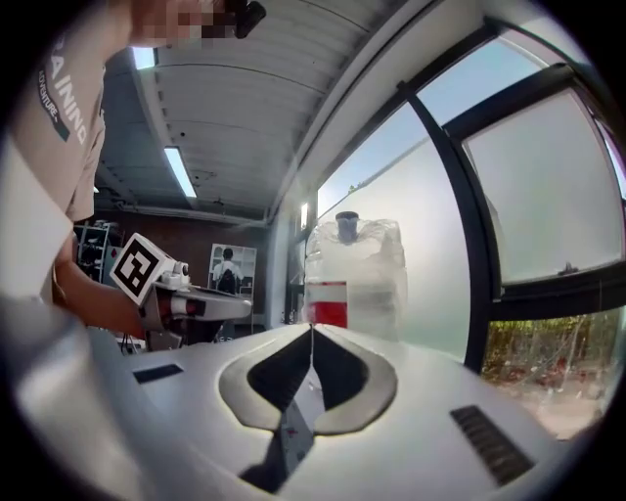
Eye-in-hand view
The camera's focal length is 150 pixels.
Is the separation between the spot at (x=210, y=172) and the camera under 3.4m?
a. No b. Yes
b
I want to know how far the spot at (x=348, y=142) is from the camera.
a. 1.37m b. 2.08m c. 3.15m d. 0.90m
a
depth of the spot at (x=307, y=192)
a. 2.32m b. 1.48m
a
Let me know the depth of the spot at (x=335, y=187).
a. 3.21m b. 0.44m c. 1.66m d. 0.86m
c
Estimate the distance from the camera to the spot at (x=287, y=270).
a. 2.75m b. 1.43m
a
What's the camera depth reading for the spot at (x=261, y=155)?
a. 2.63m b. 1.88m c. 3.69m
b
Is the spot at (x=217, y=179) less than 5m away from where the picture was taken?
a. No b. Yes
b
